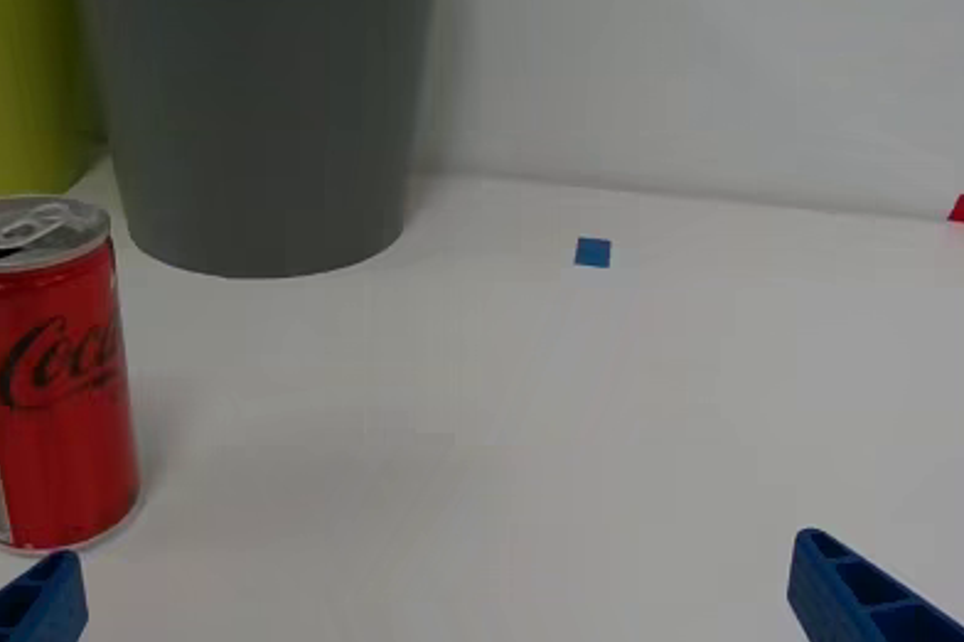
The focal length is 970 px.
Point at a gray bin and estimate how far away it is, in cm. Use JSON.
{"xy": [256, 11], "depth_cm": 42.2}
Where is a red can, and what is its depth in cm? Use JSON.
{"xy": [25, 318], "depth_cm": 26.5}
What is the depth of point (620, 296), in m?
0.496
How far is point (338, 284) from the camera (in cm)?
49.1
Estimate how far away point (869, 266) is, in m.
0.545
